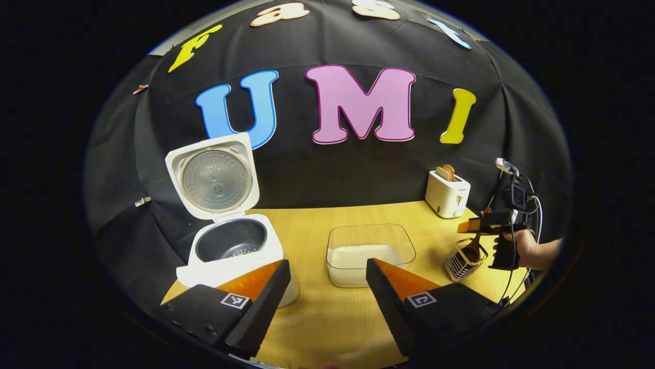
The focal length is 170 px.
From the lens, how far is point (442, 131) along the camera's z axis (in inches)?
17.89

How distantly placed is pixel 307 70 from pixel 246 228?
560 millimetres

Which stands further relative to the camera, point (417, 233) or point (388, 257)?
point (417, 233)

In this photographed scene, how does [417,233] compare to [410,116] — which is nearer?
[410,116]

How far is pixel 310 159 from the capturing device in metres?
0.550

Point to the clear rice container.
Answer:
(369, 246)

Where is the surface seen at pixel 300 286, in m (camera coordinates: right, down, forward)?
(-0.068, 0.278, 0.346)

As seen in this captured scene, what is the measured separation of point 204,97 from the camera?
372 millimetres

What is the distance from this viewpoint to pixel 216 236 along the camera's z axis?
37.1cm

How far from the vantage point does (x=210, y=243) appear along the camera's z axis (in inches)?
13.55

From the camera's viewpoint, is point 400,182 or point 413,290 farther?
point 400,182

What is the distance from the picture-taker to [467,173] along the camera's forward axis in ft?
1.776

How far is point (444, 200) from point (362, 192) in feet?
1.089

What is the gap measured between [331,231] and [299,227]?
0.226m

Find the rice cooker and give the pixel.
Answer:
[233, 253]

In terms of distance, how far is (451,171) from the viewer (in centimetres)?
50.1

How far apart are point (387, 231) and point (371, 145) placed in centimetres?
31.5

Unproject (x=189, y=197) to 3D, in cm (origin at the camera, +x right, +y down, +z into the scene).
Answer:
(-37.6, 2.3, 33.2)

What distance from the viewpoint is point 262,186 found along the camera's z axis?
0.619 m
